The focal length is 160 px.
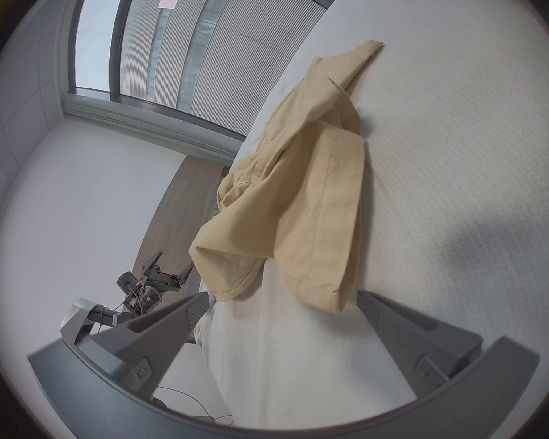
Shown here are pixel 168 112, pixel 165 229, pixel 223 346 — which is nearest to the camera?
pixel 223 346

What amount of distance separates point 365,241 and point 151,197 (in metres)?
1.50

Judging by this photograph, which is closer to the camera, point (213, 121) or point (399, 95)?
point (399, 95)

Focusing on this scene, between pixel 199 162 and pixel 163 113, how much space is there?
0.66 meters

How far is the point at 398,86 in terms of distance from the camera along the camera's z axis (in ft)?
0.23

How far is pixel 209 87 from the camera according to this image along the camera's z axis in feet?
3.71

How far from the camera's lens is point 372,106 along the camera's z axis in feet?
0.31

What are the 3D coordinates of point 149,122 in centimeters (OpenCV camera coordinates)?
(-121.1, -91.3, 114.4)

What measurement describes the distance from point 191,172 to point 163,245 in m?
0.71

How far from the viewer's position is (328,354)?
3.01 inches

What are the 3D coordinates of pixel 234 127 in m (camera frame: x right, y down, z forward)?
(-0.427, -0.950, 1.495)

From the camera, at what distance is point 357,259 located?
0.259 ft

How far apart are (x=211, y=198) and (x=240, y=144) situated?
22.95 inches

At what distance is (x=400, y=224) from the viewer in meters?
0.06

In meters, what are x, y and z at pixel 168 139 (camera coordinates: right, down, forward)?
(-1.059, -0.779, 1.313)

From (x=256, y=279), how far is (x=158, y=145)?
6.043 ft

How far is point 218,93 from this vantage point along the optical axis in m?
1.19

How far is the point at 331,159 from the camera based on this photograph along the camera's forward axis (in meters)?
0.09

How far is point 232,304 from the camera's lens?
0.946ft

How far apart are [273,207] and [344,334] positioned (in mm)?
94

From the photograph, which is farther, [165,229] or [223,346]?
[165,229]

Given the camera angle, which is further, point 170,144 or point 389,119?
point 170,144

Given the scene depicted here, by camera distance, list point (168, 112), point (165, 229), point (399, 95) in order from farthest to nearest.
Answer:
1. point (168, 112)
2. point (165, 229)
3. point (399, 95)
